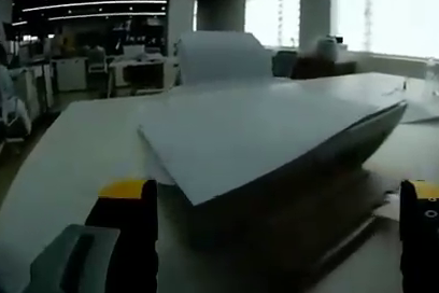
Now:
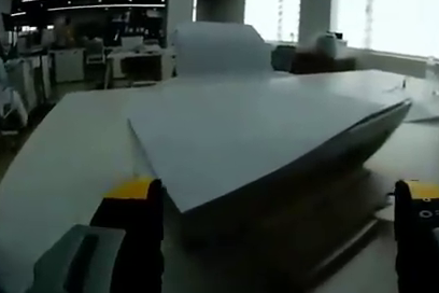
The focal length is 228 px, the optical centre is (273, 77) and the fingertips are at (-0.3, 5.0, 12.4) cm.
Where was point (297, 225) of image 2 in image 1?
[298, 224]
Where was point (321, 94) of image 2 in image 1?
[322, 98]
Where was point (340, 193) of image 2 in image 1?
[338, 192]
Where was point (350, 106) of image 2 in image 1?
[349, 108]
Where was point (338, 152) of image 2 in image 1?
[335, 153]
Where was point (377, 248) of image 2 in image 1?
[375, 245]
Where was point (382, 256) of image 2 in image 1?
[381, 254]
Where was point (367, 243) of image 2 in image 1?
[364, 241]
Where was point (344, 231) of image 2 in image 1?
[342, 228]
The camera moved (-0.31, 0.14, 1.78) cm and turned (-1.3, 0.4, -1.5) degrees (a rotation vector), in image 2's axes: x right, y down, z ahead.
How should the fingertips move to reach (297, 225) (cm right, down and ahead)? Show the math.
Same point in image 1: (298, 224)
Lens distortion: too large to triangulate
Depth ≈ 23.6 cm
Right of the camera ≈ 2.9 cm
Down from the camera ≈ 18.2 cm
From the fingertips = (right, down, depth) - fingertips = (2.9, 18.2, 23.6) - (-0.3, 5.0, 12.4) = (3.2, 13.2, 11.2) cm
Between the fingers? no
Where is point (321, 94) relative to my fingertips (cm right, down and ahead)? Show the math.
Same point in image 1: (322, 98)
Lens distortion: small
Corrected for the turn = (322, 98) rotated by (1.3, -0.4, 1.5) degrees = (320, 94)
Shift in x = 320 - 321 = -1 px, too small to triangulate
Depth ≈ 36.0 cm
Right of the camera = (x - centre x) · depth / focal length = (321 - 273) · 36.0 / 228 = 7.6 cm
Down from the camera = (y - centre y) · depth / focal length = (94 - 77) · 36.0 / 228 = 2.7 cm
From the fingertips = (right, down, depth) - fingertips = (7.6, 2.7, 36.0) - (-0.3, 5.0, 12.4) = (7.9, -2.3, 23.6) cm
Between the fingers? no
